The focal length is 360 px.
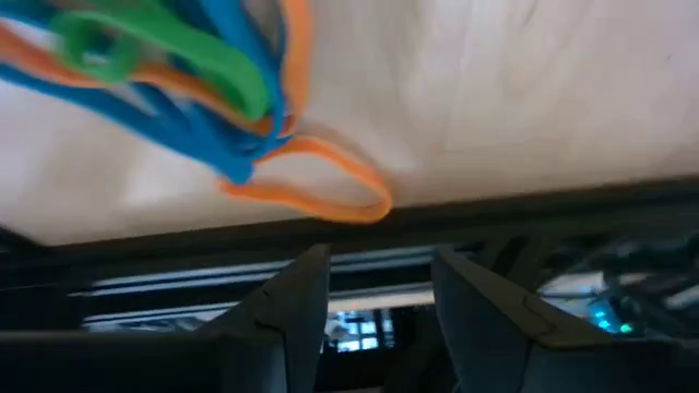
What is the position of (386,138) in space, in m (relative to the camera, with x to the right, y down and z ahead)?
(0.011, -0.019, 0.112)

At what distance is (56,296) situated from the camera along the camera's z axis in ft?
0.521

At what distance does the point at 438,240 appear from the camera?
0.493ft

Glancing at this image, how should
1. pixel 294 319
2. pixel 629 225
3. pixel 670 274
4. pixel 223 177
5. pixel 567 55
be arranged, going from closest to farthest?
1. pixel 294 319
2. pixel 567 55
3. pixel 223 177
4. pixel 629 225
5. pixel 670 274

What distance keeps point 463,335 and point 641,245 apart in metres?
0.125

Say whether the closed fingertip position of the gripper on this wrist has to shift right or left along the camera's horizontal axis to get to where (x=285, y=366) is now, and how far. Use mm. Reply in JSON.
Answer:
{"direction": "left", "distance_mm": 21}

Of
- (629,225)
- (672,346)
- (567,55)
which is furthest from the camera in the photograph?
(629,225)

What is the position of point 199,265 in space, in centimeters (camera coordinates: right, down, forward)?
(-6.6, 2.9, 15.4)

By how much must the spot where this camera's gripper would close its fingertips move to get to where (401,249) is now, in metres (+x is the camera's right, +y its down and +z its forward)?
(0.011, 0.003, 0.041)

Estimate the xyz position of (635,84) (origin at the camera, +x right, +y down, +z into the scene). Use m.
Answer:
(0.080, -0.032, 0.099)

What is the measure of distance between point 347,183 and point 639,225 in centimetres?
12.1

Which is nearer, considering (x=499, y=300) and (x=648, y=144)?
(x=499, y=300)

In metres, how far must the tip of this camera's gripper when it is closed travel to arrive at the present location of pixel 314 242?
0.051

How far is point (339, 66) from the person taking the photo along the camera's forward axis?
8.8cm

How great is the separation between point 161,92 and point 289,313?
0.209ft

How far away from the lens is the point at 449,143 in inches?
4.55

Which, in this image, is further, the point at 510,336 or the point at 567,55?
the point at 567,55

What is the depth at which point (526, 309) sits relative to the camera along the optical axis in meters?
0.067

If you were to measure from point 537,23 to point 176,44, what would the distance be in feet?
0.260

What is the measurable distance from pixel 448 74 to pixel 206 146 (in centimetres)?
6.8

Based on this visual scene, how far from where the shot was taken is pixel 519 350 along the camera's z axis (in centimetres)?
6.3

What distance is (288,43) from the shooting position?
7.8 centimetres

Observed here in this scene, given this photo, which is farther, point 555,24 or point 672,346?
point 555,24

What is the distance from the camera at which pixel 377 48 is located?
0.085m

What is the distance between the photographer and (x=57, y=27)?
67 mm

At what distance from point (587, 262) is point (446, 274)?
102mm

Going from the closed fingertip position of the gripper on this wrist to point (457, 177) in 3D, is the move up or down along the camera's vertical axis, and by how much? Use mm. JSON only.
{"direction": "up", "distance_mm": 26}
